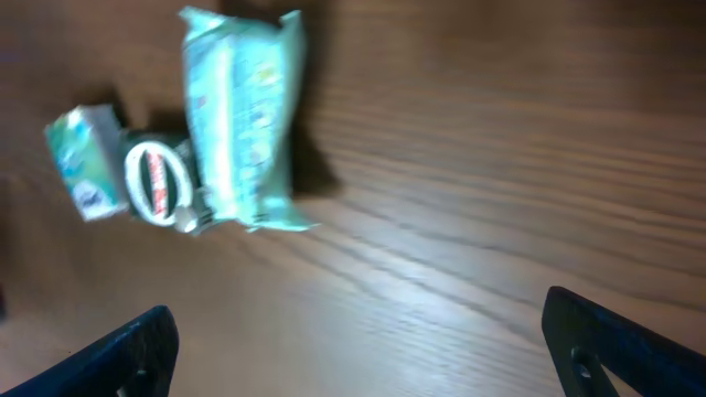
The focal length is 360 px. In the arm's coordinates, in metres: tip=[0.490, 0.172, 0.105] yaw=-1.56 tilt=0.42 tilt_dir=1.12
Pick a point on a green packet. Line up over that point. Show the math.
Green packet: at (244, 54)
Where the gripper would land: (427, 215)
Gap right in the picture ≈ -0.081 m
Gap up in the picture ≈ 0.081 m
Picture right, in the arm's axes = (cos(yaw), sin(yaw)) = (cos(-1.56), sin(-1.56)) = (0.011, -1.000)
Picture up, in the arm's axes = (-sin(yaw), cos(yaw)) = (1.000, 0.011)
Move = gap right × picture right + gap up × picture up = -0.081 × (0.011, -1.000) + 0.081 × (1.000, 0.011) = (0.080, 0.082) m
Goal = tip + move = (0.490, 0.172) + (0.080, 0.082) = (0.570, 0.254) m
Length of the move = √(0.080² + 0.082²) = 0.115 m
Lined up to begin with (within 0.02 m)? 0.115 ≥ 0.02, so no
